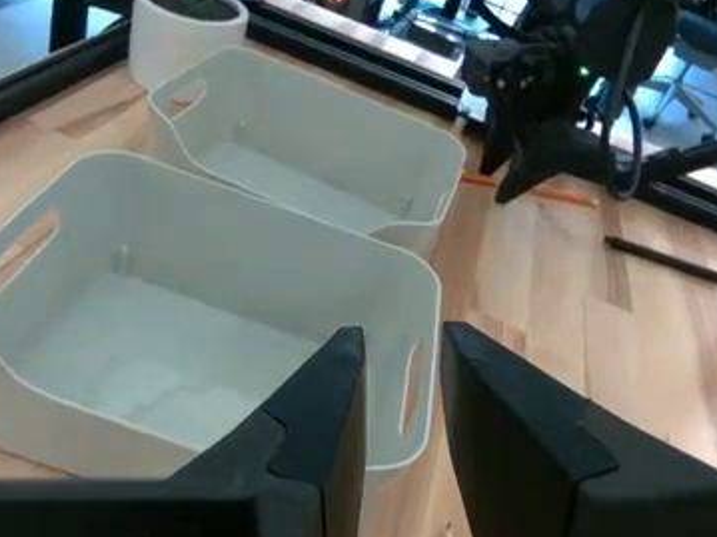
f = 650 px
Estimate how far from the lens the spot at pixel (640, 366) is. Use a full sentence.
The spot at pixel (640, 366) is at a depth of 18.6 in.

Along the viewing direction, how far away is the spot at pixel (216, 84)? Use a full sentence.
The camera depth at the spot at pixel (216, 84) is 18.2 in.

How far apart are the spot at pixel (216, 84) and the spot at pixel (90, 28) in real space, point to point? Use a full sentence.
The spot at pixel (90, 28) lies at a distance from the spot at pixel (216, 84) of about 9.1 in.

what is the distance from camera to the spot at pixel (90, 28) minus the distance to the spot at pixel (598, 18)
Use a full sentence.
The spot at pixel (90, 28) is more remote from the camera than the spot at pixel (598, 18) by 7.1 in.

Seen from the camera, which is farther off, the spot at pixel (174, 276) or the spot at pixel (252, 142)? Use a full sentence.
When the spot at pixel (174, 276) and the spot at pixel (252, 142) are compared by camera distance, the farther is the spot at pixel (252, 142).

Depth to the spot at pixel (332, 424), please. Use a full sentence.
The camera sees the spot at pixel (332, 424) at a depth of 2.8 in.

